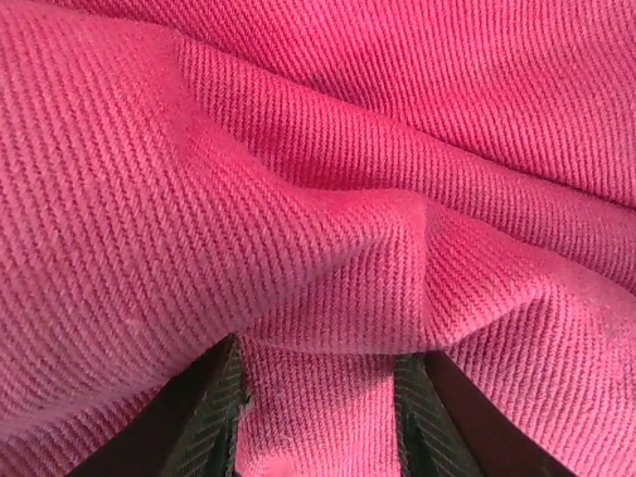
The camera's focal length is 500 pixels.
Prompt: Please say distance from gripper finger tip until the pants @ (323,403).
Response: 0.4 in, roughly.

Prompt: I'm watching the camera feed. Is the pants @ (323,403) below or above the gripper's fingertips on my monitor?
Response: In the picture, the pants @ (323,403) is below the gripper's fingertips.

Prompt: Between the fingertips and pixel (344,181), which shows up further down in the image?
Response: In the image, the fingertips appear further down.

